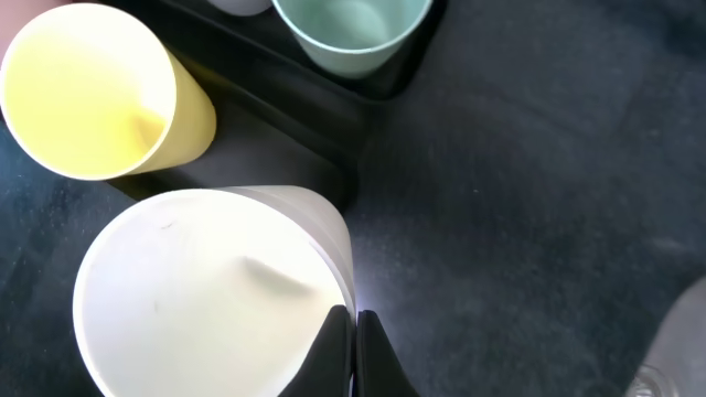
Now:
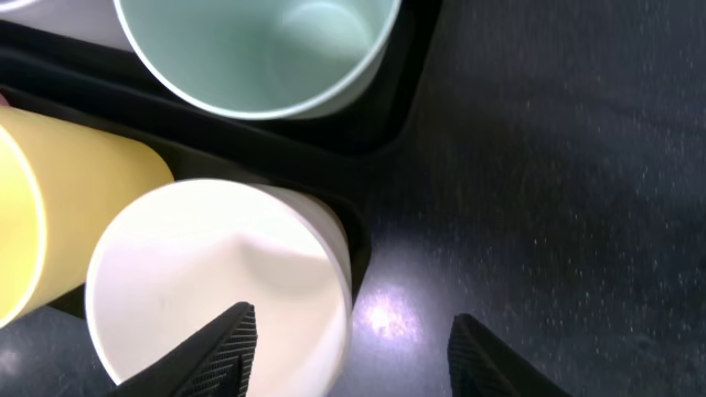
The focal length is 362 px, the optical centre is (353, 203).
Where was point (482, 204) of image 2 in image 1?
[444, 160]
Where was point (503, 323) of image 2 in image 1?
[447, 246]
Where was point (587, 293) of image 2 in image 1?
[503, 232]
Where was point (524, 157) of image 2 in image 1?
[475, 132]
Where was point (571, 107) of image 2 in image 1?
[508, 105]
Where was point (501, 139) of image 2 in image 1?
[462, 118]
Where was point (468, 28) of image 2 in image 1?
[451, 41]
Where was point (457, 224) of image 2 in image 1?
[425, 171]
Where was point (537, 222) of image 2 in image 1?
[478, 178]
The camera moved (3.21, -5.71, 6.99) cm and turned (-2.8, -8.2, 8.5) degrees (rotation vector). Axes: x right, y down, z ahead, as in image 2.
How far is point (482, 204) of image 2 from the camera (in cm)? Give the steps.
In image 1: (444, 160)
Lens distortion: small
Without the rotation = (444, 160) rotated by (2.8, 8.2, -8.5) degrees = (493, 122)
Shift in y = 122 − 204 = -82 px
Pixels from centre = 122 − 203 = -81 px
Depth = (focal length × move down − pixels from centre × move ahead) / shift = (362 × (-5.71) − (-81) × 6.99) / (-82) = (-2067.02 − (-566.19)) / (-82) = -1500.83 / (-82) = 18.3 cm
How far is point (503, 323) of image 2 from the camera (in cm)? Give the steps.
In image 1: (447, 246)
Lens distortion: small
Without the rotation = (447, 246) rotated by (2.8, 8.2, -8.5) degrees = (509, 211)
Shift in y = 211 − 323 = -112 px
Pixels from centre = 211 − 203 = 8 px
Depth = (focal length × move down − pixels from centre × move ahead) / shift = (362 × (-5.71) − 8 × 6.99) / (-112) = (-2067.02 − 55.92) / (-112) = -2122.94 / (-112) = 19.0 cm
